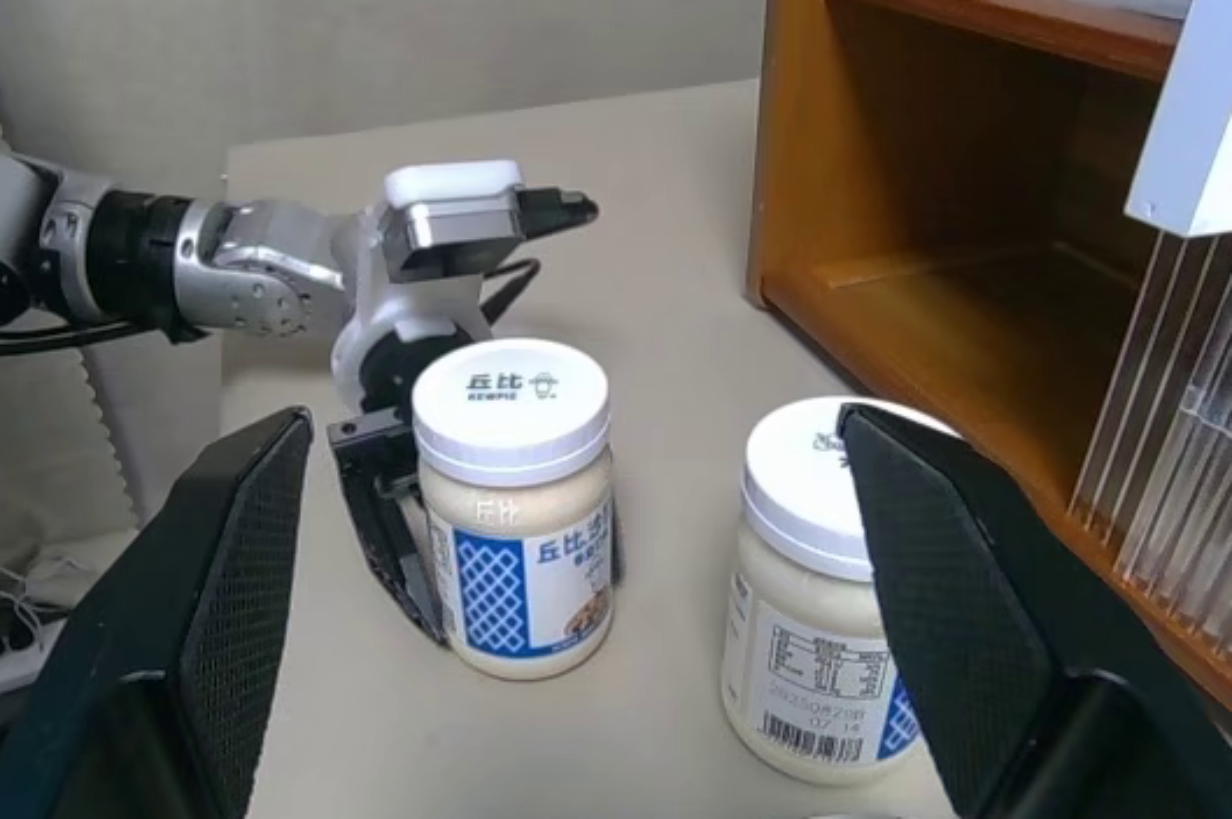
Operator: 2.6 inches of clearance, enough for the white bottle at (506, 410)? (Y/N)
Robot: Y
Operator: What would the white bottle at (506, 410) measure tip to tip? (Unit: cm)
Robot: 9.8
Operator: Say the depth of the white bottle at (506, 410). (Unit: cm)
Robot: 24.2
